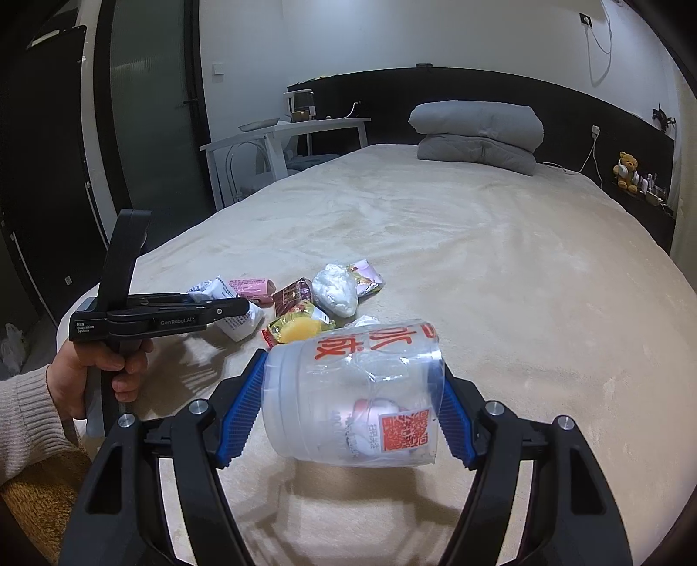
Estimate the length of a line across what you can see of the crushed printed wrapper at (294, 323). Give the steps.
Physical size ≈ 5.7 cm
Opposite edges: (270, 333), (324, 312)
Size in pixels = √((324 − 270)² + (333 − 312)²) = 58 px
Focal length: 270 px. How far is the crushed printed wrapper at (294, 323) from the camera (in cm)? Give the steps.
Distance from the camera = focal length × physical size / size in pixels = 270 × 5.7 / 58 = 26.5 cm
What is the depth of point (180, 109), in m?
1.060
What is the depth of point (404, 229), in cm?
45.6
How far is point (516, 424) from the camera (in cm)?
6.0
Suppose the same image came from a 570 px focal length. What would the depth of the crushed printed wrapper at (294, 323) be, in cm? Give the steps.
Distance from the camera = focal length × physical size / size in pixels = 570 × 5.7 / 58 = 56.0 cm
